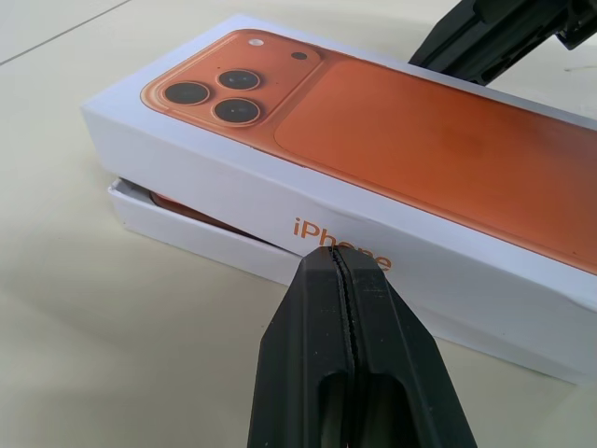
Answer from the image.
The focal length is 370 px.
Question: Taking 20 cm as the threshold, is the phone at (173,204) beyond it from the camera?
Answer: Nope

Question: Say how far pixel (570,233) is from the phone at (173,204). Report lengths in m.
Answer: Close to 0.119 m.

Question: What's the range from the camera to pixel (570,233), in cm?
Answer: Maybe 9.6 cm.

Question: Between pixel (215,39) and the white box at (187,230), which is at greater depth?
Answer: Pixel (215,39) is farther.

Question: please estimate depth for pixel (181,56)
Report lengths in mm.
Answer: About 138 mm.

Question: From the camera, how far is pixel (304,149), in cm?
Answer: Around 10.8 cm.

